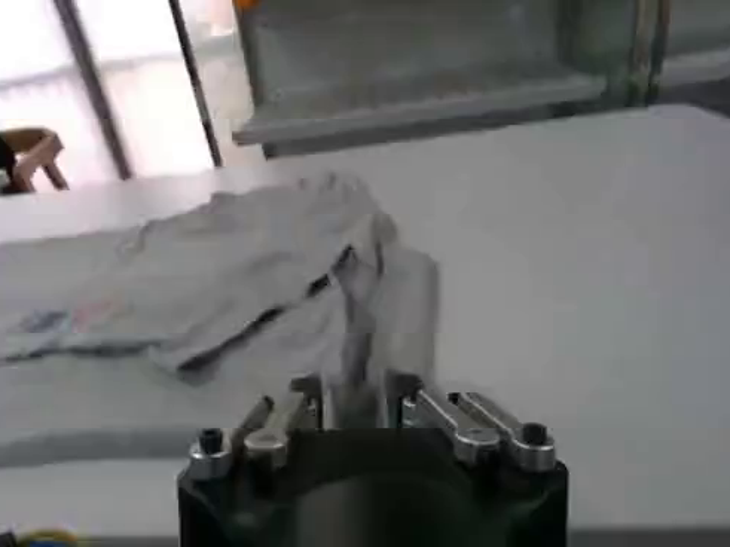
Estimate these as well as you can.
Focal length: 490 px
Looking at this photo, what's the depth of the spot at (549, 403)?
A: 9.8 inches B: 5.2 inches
A

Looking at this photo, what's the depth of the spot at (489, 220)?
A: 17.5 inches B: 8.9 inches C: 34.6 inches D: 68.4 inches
A

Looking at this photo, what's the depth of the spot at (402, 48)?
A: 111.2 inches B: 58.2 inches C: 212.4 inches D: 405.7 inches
B

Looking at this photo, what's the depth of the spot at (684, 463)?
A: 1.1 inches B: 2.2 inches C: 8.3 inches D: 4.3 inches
C

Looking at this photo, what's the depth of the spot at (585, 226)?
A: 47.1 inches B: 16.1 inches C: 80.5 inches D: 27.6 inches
B

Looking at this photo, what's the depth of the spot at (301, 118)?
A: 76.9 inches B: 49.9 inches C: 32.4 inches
B

